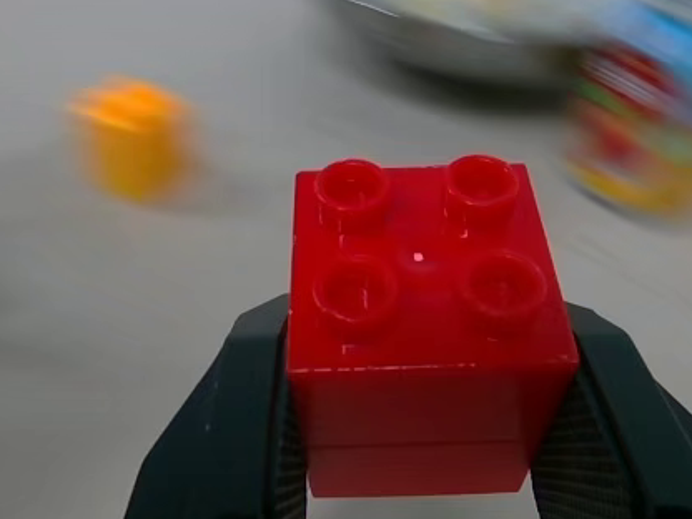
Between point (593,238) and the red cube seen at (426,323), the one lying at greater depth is point (593,238).
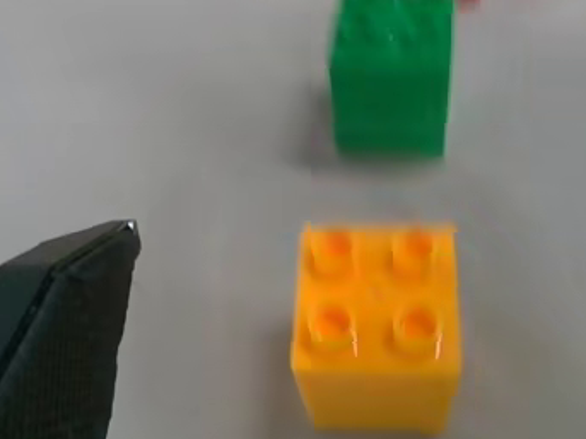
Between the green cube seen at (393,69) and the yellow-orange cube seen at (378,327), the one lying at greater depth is the green cube.
